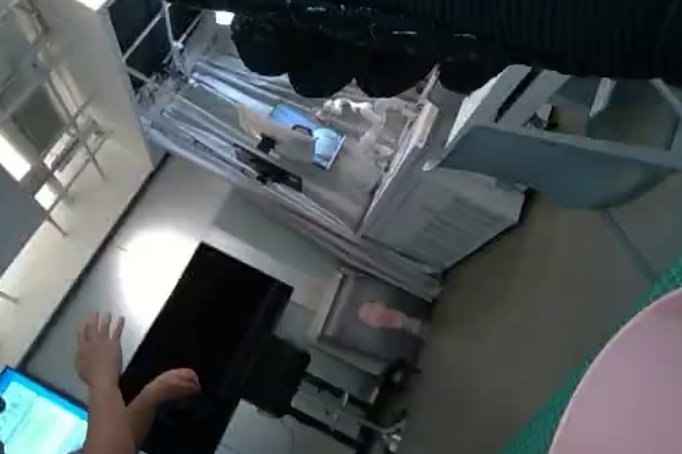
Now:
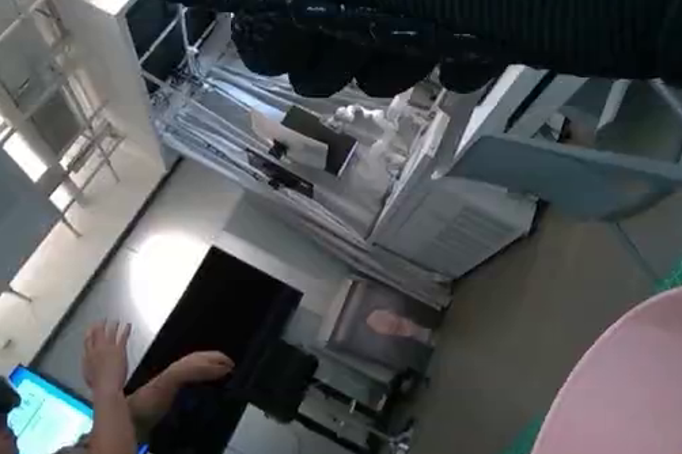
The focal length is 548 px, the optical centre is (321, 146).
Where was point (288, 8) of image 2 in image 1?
on the gripper
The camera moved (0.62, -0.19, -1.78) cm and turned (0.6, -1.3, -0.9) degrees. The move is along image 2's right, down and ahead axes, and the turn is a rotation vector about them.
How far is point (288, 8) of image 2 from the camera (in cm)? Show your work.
Same point in image 1: it moves with the camera, so can't triangulate
Depth ≈ 9.0 cm
